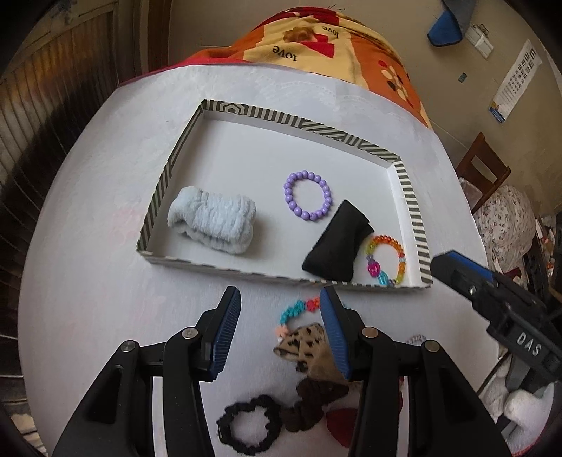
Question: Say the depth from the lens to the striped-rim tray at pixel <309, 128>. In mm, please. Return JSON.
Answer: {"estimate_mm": 293}

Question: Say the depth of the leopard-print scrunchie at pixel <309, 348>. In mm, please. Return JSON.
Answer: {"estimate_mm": 143}

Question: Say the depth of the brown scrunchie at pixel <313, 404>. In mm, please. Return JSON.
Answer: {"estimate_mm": 143}

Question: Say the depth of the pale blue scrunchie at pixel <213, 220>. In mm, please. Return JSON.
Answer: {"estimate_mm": 179}

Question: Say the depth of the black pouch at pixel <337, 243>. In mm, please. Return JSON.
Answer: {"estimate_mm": 207}

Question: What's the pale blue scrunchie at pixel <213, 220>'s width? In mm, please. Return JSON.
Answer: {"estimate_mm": 51}

